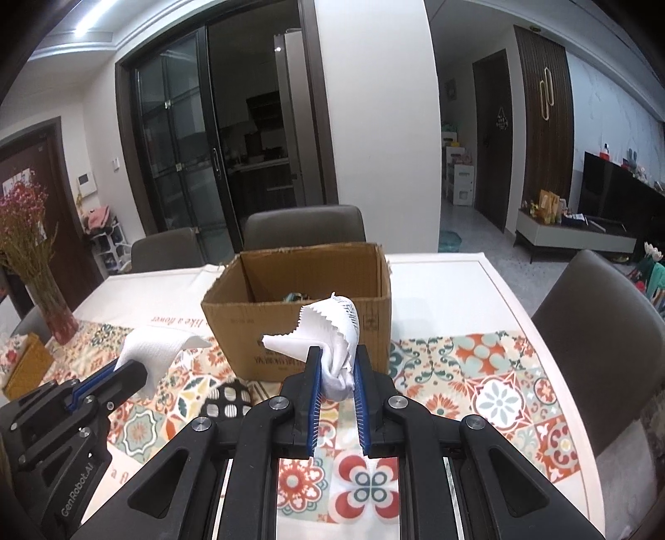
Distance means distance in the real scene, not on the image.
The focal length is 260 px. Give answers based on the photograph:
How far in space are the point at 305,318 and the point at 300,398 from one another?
0.063m

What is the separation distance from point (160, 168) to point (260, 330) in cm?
191.2

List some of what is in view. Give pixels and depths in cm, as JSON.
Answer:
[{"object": "box", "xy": [267, 320], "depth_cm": 28.5}, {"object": "white zigzag-edged cloth", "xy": [333, 332], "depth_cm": 12.1}]

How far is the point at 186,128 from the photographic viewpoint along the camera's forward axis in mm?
1263

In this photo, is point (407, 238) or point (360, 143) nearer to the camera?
point (360, 143)

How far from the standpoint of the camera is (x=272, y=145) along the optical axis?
10.432 ft

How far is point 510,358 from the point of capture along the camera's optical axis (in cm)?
33.8

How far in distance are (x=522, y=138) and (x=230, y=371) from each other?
2.750m

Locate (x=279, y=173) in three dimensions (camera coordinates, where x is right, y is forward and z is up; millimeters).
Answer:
(-763, 3155, 1524)

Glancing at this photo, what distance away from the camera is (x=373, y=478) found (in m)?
0.232

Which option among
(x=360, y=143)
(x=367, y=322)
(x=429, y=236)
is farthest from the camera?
(x=429, y=236)

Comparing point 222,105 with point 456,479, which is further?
point 222,105

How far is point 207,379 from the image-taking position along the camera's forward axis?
0.375m

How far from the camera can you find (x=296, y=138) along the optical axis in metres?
1.412

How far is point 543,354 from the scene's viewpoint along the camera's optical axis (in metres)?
0.320

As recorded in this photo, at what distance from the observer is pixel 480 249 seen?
7.000ft

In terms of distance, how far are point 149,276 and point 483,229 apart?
116.64 inches

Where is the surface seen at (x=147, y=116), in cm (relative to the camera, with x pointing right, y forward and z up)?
(-139.4, 117.6, 124.8)
